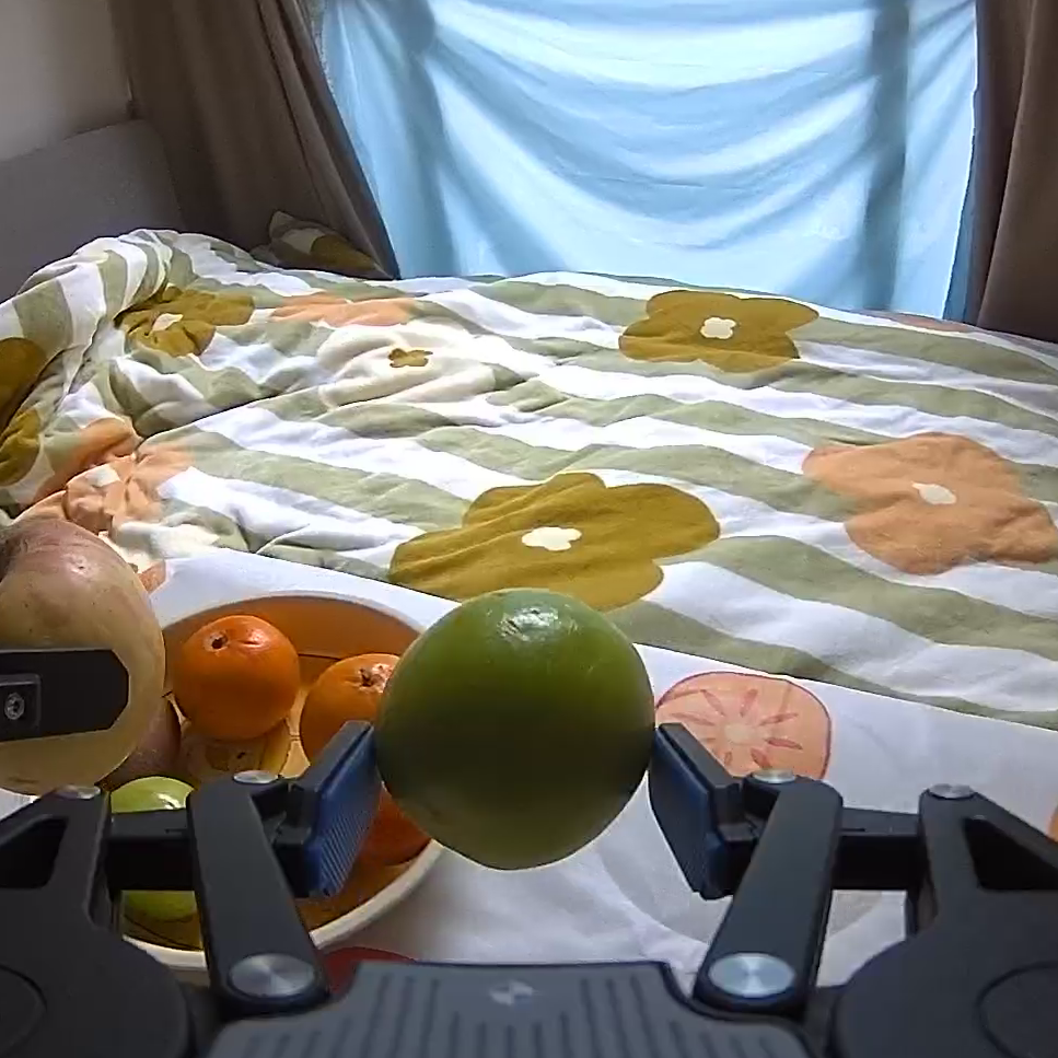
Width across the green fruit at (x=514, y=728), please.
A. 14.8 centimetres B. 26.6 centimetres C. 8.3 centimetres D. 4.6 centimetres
D
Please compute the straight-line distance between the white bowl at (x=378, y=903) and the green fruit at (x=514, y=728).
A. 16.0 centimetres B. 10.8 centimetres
A
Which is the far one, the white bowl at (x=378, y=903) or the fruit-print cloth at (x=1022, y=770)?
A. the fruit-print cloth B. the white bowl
A
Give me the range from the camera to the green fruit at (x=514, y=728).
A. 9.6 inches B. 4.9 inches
B
